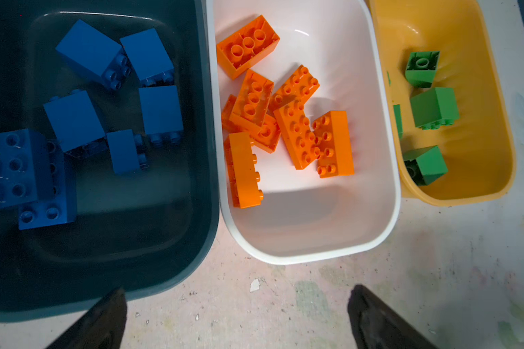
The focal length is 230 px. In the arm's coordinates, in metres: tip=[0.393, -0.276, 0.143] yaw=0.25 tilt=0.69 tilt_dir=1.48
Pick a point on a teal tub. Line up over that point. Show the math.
Teal tub: at (130, 259)
Where the gripper would land: (208, 260)
Error right in the picture ≈ -0.058 m
Error up in the picture ≈ -0.007 m
Picture right, in the arm's axes = (cos(yaw), sin(yaw)) = (cos(0.25), sin(0.25)) = (0.969, 0.247)
Picture up, in the arm's axes = (-sin(yaw), cos(yaw)) = (-0.247, 0.969)
Move = error right * picture right + error up * picture up = -0.058 * (0.969, 0.247) + (-0.007) * (-0.247, 0.969) = (-0.054, -0.021) m
New position = tip + move = (0.393, -0.276) + (-0.054, -0.021) = (0.339, -0.297) m
Length of the move = sqrt((-0.054)^2 + (-0.021)^2) = 0.058 m
Already lined up (within 0.02 m)? 0.058 >= 0.02, so no
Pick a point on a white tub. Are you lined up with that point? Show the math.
White tub: at (307, 220)
Where the gripper would land: (208, 260)
Error right in the picture ≈ 0.115 m
Error up in the picture ≈ 0.019 m
Picture right, in the arm's axes = (cos(yaw), sin(yaw)) = (cos(0.25), sin(0.25)) = (0.969, 0.247)
Picture up, in the arm's axes = (-sin(yaw), cos(yaw)) = (-0.247, 0.969)
Move = error right * picture right + error up * picture up = 0.115 * (0.969, 0.247) + 0.019 * (-0.247, 0.969) = (0.107, 0.047) m
New position = tip + move = (0.393, -0.276) + (0.107, 0.047) = (0.500, -0.229) m
Length of the move = sqrt(0.107^2 + 0.047^2) = 0.117 m
Lined up (within 0.02 m)? 0.117 >= 0.02, so no
